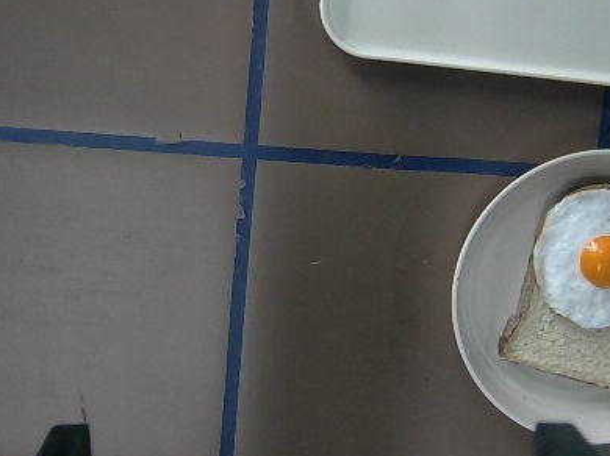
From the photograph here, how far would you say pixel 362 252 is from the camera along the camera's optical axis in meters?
0.507

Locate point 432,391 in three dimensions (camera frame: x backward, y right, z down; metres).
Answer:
(-0.527, 0.089, 0.114)

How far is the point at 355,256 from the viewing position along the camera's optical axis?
0.507 meters

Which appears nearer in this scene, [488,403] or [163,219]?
[163,219]

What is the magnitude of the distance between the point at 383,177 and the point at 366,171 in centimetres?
1.3

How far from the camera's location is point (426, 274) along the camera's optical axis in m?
0.513

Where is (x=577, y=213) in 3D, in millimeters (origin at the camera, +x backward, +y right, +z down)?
(-489, 178, -10)

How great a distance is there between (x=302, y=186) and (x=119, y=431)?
0.709 feet

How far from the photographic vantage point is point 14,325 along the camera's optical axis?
495 mm

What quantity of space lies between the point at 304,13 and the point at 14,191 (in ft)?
0.754

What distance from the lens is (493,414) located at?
1.751 ft

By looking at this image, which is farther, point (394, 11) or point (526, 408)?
point (526, 408)

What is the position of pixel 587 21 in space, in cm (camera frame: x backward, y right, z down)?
(-49.2, 18.8, -13.9)

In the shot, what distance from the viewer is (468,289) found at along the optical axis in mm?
504

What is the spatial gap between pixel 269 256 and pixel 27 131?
185mm

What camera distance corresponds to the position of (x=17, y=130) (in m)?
0.474

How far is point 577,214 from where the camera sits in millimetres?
489

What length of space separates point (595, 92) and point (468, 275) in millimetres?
151

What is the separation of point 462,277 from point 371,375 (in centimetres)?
9.5

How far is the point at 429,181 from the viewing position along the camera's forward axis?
50.3cm
